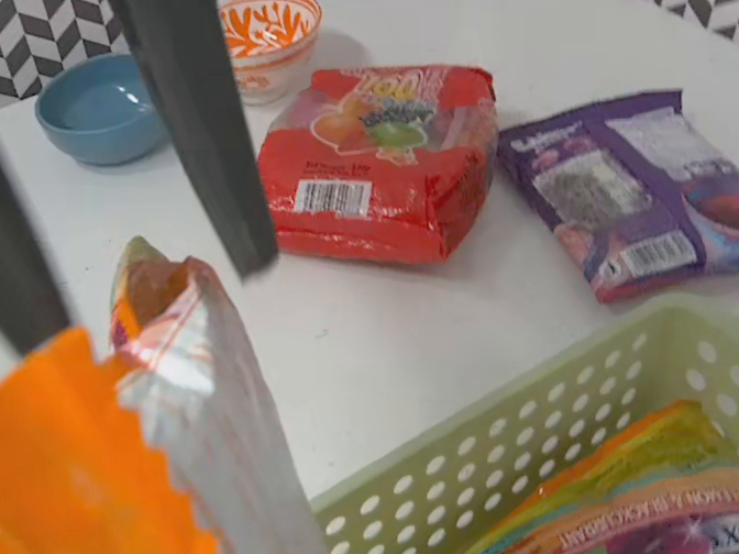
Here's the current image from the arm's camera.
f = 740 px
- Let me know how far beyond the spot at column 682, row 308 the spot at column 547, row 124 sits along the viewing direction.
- 21.1cm
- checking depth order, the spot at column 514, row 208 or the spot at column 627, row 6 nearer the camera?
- the spot at column 514, row 208
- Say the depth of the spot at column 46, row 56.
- 63.3cm
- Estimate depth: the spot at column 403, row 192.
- 44.1cm
